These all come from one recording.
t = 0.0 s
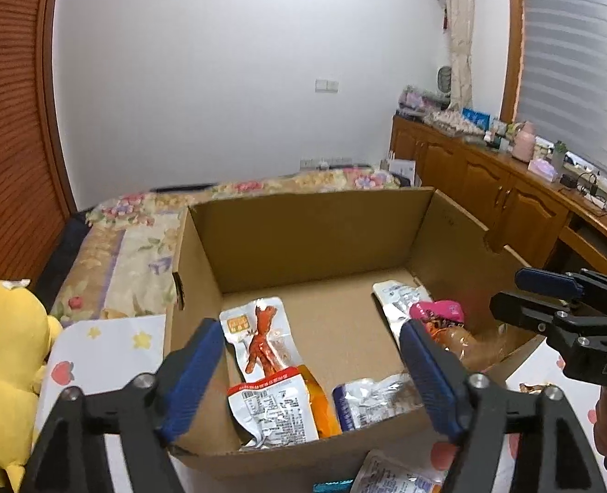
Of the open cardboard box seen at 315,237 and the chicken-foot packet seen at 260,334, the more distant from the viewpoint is the open cardboard box.
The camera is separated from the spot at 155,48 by 50.5 inches.
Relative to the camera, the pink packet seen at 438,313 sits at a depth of 10.7 inches.
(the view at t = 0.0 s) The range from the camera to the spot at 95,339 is 10.2 inches.
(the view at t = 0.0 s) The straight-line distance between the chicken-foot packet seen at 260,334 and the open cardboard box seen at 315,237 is 5.0 inches.
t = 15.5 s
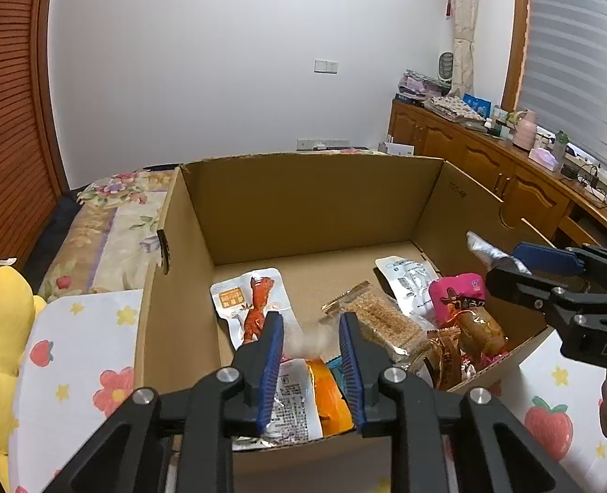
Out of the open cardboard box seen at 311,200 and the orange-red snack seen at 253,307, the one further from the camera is the open cardboard box.
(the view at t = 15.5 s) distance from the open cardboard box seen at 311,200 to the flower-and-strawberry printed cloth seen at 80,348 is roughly 11.4 inches
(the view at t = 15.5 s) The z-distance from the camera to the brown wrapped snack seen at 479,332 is 8.3 inches.
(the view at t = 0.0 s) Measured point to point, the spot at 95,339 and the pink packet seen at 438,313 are 15.6 inches apart.
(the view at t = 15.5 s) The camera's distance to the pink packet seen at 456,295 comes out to 9.5 inches.
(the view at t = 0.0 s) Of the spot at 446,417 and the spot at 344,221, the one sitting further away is the spot at 344,221.
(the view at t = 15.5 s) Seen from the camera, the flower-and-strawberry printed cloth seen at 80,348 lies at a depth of 8.0 inches.
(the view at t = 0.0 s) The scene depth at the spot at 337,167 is 86.1 inches.
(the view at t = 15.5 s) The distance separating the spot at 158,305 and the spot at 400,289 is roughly 9.3 inches.
